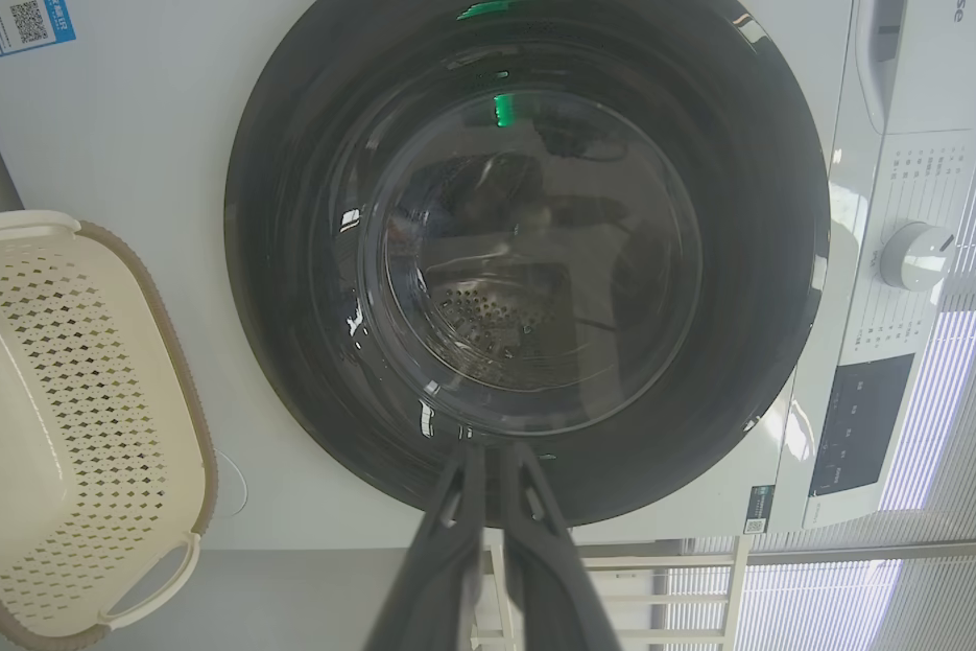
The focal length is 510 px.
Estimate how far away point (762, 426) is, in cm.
47.5
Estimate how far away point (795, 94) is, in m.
0.334
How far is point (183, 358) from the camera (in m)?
0.454
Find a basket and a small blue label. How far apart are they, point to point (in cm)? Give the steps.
Basket: at (26, 456), depth ~ 43.1 cm
Small blue label: at (21, 27), depth ~ 36.5 cm
Offset across the image ~ 34.6 cm
Depth offset = 43.1 - 36.5 = 6.6 cm
Total distance = sqrt(offset across the image**2 + depth offset**2) = sqrt(34.6**2 + 6.6**2) = 35.2 cm
